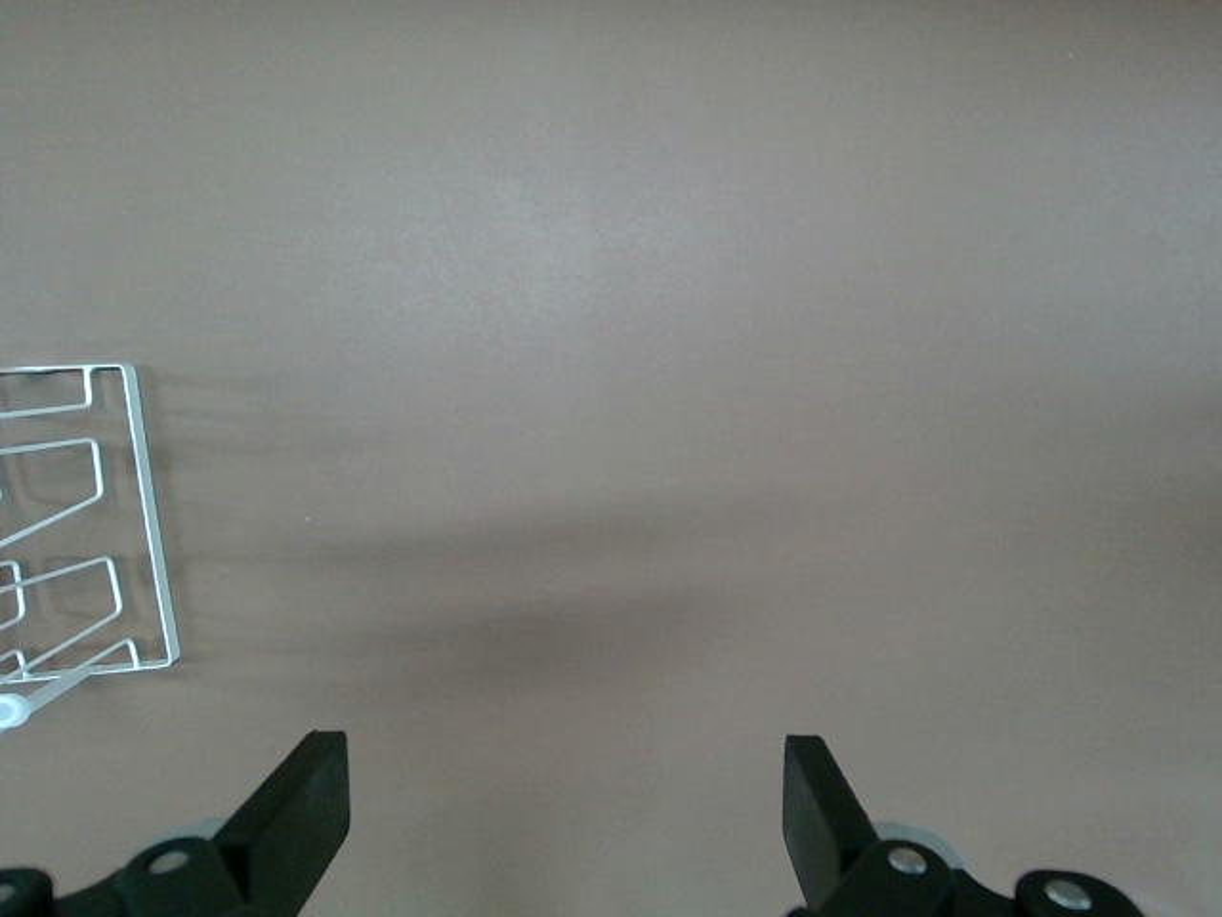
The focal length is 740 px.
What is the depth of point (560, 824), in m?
0.612
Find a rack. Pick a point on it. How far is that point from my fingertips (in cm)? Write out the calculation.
Where the fingertips would meet: at (570, 746), depth: about 16.4 cm
Rack: at (94, 514), depth: about 54.2 cm
Ahead = object depth - fingertip depth = 54.2 - 16.4 = 37.8 cm
Right of the fingertips: about -37.6 cm
Down from the fingertips: about -2.7 cm
Straight-line distance = sqrt(ahead^2 + right^2 + down^2) = sqrt(37.8^2 + (-37.6)^2 + (-2.7)^2) = 53.4 cm
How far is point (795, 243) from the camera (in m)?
0.556
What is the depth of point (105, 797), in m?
0.576
